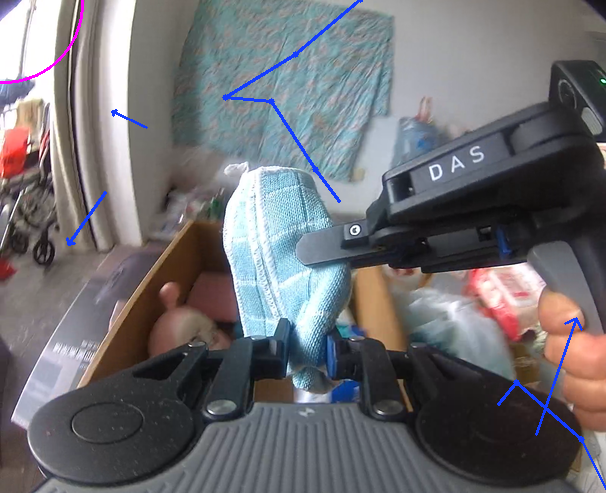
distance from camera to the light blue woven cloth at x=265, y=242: 0.15 m
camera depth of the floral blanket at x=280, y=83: 1.49 m
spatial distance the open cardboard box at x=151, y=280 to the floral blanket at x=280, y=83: 1.61 m
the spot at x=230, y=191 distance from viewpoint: 1.85 m
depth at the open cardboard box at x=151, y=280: 0.31 m
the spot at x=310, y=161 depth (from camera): 1.78 m
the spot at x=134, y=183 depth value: 1.24 m
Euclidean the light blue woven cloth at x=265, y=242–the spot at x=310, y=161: 1.74 m
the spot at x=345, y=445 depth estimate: 0.05 m
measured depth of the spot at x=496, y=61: 1.34 m
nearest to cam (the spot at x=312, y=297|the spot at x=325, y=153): The spot at x=312, y=297
